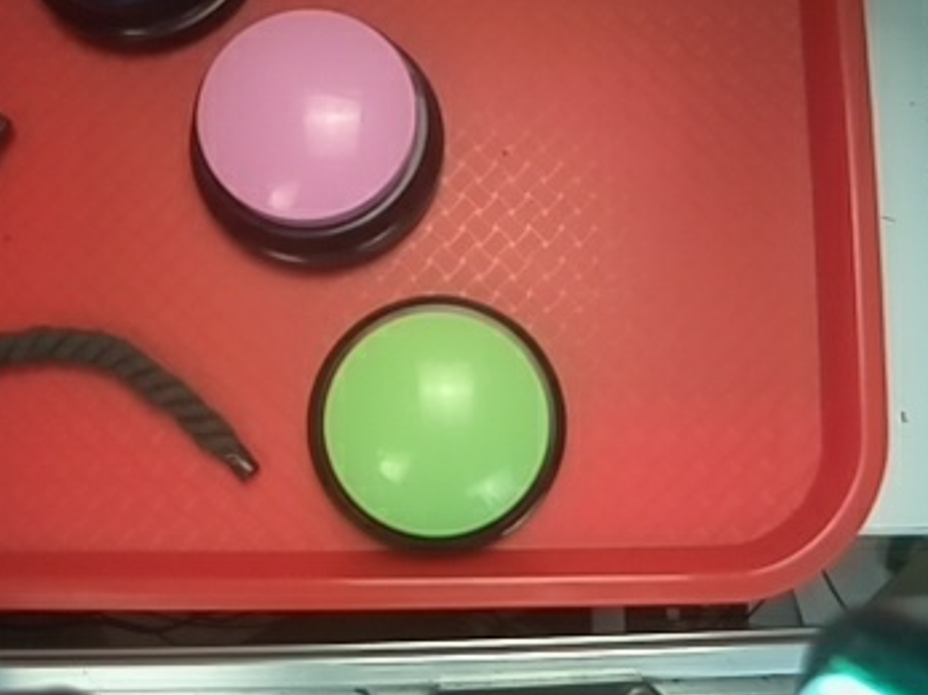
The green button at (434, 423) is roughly 7.8 centimetres across.
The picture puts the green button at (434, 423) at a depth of 27.1 centimetres.
